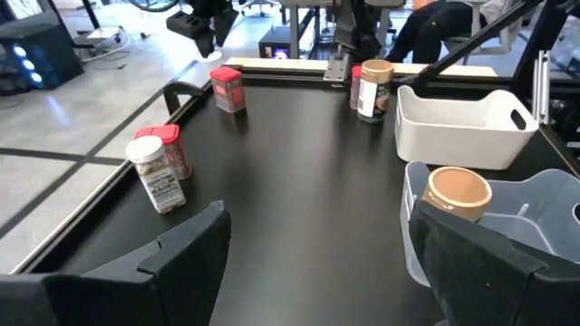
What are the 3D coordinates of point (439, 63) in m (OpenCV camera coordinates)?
(0.355, -0.249, 0.709)

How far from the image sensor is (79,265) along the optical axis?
0.386m

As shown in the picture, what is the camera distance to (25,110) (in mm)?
2742

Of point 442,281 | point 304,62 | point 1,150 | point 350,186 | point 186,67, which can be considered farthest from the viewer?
point 186,67

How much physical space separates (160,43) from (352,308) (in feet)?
15.164

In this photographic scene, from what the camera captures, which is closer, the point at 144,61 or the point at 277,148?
the point at 277,148

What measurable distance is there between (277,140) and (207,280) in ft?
1.675

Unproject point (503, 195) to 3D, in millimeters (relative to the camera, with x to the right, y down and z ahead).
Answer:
(285, 39, 394)

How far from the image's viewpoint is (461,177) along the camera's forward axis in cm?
30.7

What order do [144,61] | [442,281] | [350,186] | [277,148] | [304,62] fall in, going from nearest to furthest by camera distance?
[442,281]
[350,186]
[277,148]
[304,62]
[144,61]

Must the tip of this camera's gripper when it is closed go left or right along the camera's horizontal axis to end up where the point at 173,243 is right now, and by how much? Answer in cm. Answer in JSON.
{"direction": "left", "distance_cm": 3.9}

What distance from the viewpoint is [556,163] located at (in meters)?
0.502

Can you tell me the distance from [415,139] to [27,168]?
2588 mm

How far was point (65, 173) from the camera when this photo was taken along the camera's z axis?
196.4 centimetres

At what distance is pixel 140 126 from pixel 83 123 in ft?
1.810

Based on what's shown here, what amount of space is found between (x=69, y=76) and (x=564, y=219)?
4208mm

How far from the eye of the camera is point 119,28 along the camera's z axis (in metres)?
3.984

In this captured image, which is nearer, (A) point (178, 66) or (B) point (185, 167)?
(B) point (185, 167)

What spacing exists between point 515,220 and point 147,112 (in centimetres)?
275.9

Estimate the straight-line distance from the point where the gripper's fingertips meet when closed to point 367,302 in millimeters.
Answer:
272

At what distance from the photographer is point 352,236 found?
402 millimetres

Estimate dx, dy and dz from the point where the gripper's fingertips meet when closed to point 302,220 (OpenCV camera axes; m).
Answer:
(0.004, 0.060, 0.319)

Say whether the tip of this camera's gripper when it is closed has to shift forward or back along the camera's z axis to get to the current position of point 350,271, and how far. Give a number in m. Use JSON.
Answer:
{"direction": "forward", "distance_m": 0.253}

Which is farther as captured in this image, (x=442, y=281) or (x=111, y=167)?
(x=111, y=167)

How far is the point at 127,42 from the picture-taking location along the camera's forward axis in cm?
412.6

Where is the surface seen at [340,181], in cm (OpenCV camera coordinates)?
(7.9, 2.6, 48.8)

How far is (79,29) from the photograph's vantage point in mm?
3948
